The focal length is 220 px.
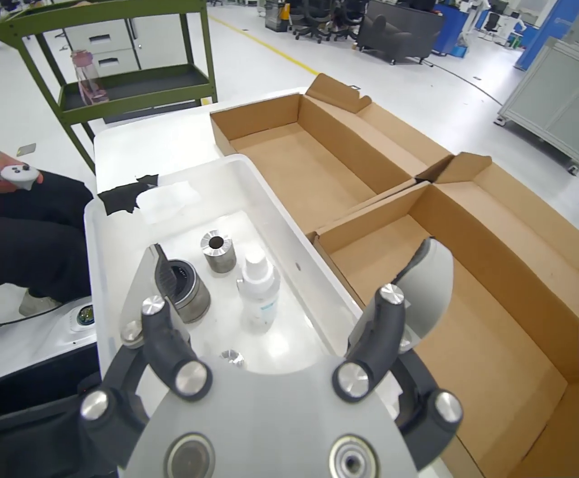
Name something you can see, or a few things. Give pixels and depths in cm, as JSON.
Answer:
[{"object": "bearing", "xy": [193, 296], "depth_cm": 21.7}, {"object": "bottle", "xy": [258, 290], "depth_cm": 17.7}, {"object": "bushing", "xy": [218, 251], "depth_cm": 25.6}, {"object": "tray", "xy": [93, 234], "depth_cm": 21.4}]

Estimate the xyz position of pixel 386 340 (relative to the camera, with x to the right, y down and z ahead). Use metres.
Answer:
(0.035, 0.037, 0.070)

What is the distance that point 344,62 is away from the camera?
2.53 m

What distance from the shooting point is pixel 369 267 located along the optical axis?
303mm

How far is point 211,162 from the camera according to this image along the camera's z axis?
0.28m

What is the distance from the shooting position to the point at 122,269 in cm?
28.3

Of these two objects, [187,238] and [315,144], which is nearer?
[187,238]

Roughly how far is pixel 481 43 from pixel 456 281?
22.099 ft

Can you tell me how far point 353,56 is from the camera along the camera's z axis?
2.71 m

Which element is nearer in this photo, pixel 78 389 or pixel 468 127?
pixel 78 389

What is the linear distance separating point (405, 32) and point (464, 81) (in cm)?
95.3

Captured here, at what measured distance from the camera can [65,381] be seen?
0.44m

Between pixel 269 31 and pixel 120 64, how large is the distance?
2.97 meters

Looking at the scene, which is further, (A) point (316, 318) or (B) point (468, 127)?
(B) point (468, 127)

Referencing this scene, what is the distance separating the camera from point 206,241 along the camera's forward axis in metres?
0.26

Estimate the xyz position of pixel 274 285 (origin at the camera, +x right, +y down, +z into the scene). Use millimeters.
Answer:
(-6, 48, 188)

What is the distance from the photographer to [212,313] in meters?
0.27

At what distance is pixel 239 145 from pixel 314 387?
1.513 feet
